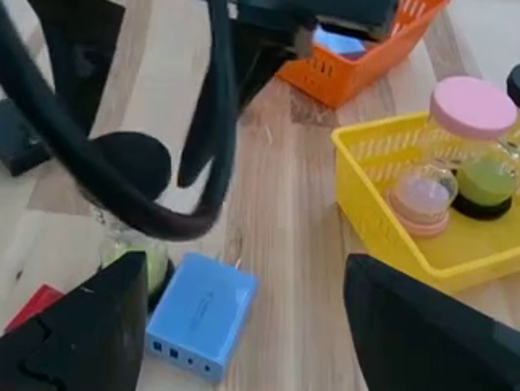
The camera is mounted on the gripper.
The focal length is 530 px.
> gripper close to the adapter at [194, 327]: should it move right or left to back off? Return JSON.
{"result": "right"}
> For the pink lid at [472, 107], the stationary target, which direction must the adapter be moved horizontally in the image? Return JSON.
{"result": "right"}
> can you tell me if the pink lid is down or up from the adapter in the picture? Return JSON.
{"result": "up"}
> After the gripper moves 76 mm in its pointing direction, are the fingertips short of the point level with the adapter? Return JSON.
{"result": true}
